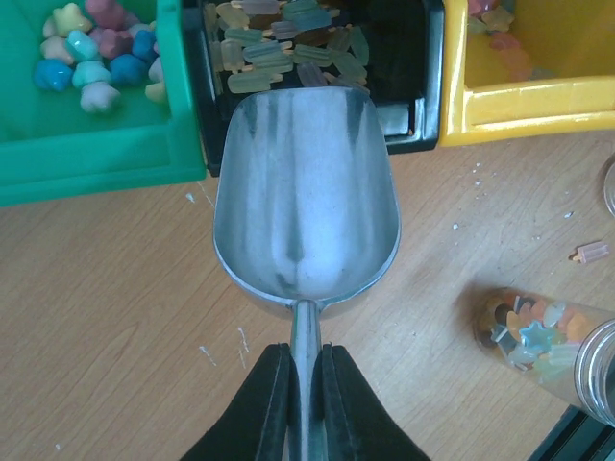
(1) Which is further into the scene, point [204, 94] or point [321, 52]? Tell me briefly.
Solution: It would be point [321, 52].
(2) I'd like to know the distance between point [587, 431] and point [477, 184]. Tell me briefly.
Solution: Estimated: 9.6 inches.
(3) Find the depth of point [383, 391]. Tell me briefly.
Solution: Looks like 12.1 inches.
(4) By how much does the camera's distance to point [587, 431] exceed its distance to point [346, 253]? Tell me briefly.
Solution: By about 8.5 inches.
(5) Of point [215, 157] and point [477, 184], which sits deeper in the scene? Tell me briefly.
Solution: Farther: point [477, 184]
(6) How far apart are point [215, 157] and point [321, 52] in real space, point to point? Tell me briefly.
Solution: Around 5.0 inches, point to point.
